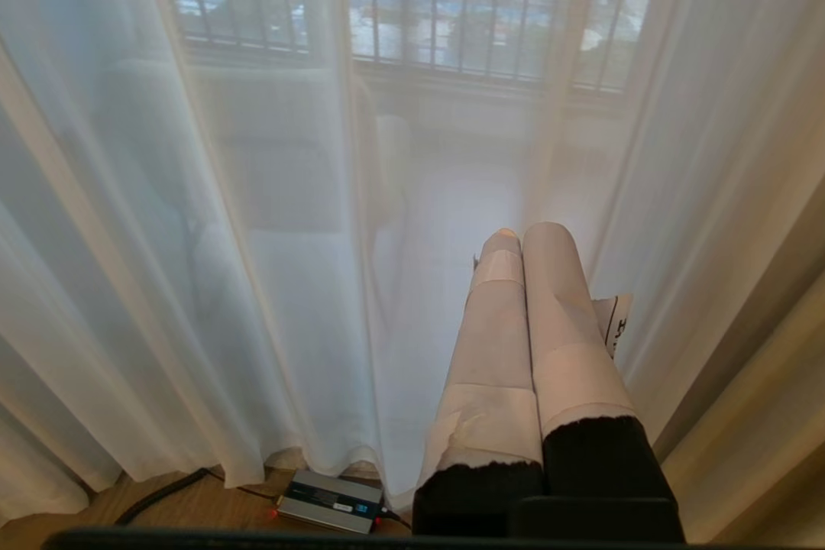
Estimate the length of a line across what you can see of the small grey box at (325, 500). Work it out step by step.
Actual size ≈ 22.3 cm
Opposite edges: (284, 491), (379, 514)
Apparent size = √((379 - 284)² + (514 - 491)²) = 98 px
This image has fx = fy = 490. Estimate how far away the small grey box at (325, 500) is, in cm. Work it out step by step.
Depth = focal length · actual size / apparent size = 490 · 22.3 / 98 = 111.5 cm
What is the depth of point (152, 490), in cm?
107.8
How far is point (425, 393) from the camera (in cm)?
88.1
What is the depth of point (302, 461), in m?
1.17
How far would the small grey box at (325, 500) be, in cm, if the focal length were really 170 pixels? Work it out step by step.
Depth = focal length · actual size / apparent size = 170 · 22.3 / 98 = 38.7 cm
